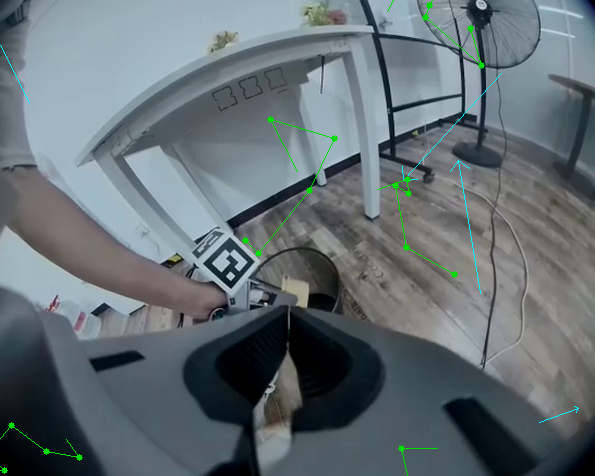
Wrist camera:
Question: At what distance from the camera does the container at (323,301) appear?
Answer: 57.0 cm

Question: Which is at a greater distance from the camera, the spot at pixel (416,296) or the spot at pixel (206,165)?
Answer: the spot at pixel (206,165)

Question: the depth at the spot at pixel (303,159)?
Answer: 102.0 cm

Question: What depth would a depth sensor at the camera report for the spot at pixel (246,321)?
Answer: 8.8 cm

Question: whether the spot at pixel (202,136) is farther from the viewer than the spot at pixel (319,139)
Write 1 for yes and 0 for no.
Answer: 0

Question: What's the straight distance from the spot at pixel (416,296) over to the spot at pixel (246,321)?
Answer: 60.7 cm

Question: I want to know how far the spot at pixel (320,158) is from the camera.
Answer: 106.6 cm

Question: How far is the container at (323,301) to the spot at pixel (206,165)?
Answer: 91.7 cm

